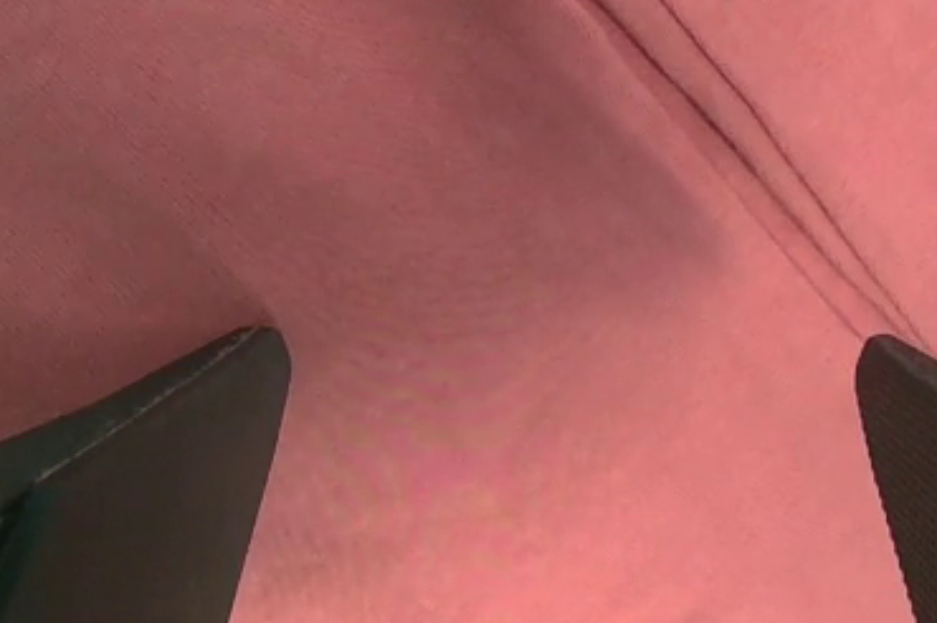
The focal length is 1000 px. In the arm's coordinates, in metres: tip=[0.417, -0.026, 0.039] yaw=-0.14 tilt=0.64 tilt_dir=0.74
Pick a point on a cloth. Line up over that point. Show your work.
Cloth: pixel (619, 125)
Where the gripper would land: (508, 294)
Gap right in the image: about 0.020 m
Gap up in the image: about 0.028 m
Image right, in the arm's axes = (cos(yaw), sin(yaw)) = (cos(-0.14), sin(-0.14)) = (0.990, -0.140)
Image up, in the arm's axes = (-sin(yaw), cos(yaw)) = (0.140, 0.990)
Move = gap right * image right + gap up * image up = 0.020 * (0.990, -0.140) + 0.028 * (0.140, 0.990) = (0.024, 0.025) m
Goal = tip + move = (0.417, -0.026) + (0.024, 0.025) = (0.441, -0.001) m
Distance to move = sqrt(0.024^2 + 0.025^2) = 0.035 m
Lined up already (within 0.02 m)? 0.035 >= 0.02, so no
